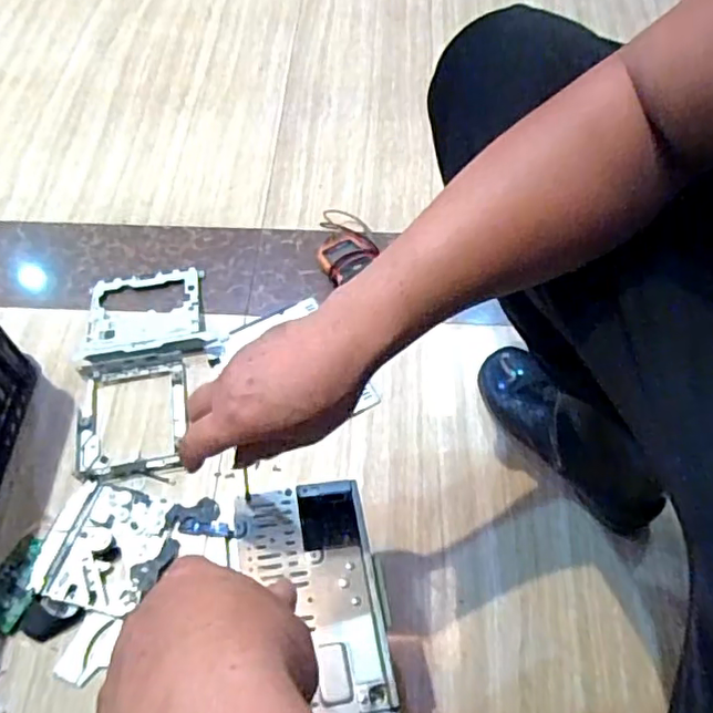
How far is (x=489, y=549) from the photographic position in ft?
2.237

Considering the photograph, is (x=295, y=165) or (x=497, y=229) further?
(x=295, y=165)

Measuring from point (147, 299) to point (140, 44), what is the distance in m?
0.578

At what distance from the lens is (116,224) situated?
94.4cm

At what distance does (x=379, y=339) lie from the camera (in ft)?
1.248

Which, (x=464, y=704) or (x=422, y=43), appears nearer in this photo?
(x=464, y=704)

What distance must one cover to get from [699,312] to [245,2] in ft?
3.797

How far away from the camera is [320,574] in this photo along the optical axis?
48.9 cm

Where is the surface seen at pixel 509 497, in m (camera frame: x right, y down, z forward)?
(0.169, 0.156, 0.713)

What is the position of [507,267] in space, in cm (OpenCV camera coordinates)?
(8.9, -5.3, 38.1)

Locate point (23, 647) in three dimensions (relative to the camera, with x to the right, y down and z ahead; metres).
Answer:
(-0.329, 0.287, 0.638)

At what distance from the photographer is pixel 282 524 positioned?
1.656ft

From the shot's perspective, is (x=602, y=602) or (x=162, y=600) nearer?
(x=162, y=600)

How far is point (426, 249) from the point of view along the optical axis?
1.243 feet

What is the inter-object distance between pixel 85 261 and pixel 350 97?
1.682 feet

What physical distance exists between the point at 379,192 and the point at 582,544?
22.04 inches

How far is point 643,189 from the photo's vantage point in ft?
1.218

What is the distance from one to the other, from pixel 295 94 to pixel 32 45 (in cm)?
48.1

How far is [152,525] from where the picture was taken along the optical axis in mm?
697

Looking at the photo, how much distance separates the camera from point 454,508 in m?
0.707

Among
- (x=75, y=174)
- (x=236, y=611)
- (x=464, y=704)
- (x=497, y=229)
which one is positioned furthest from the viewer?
(x=75, y=174)

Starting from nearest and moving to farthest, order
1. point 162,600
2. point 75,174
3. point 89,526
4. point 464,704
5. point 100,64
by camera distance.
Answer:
point 162,600
point 464,704
point 89,526
point 75,174
point 100,64

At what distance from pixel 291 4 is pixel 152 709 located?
1299 millimetres
